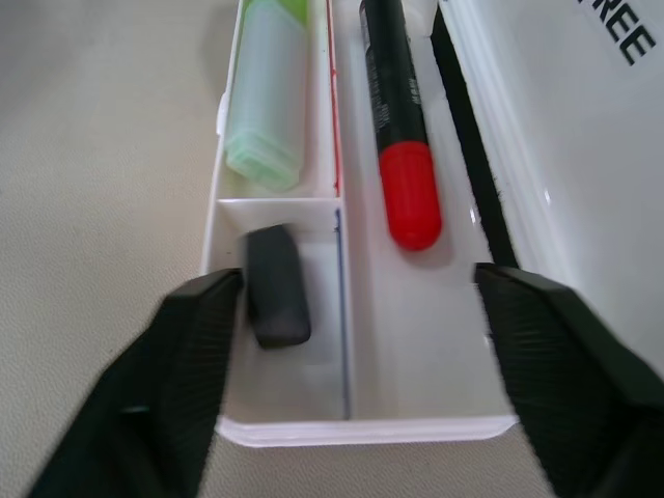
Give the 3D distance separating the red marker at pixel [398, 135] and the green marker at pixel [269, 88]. 0.050 metres
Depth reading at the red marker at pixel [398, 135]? 0.143 metres
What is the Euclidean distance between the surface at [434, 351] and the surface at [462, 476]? 0.034 metres
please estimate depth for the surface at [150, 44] 0.197 metres
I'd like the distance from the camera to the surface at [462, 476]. 0.108 metres
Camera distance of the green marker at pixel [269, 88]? 0.148 metres
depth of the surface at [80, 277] 0.138 metres
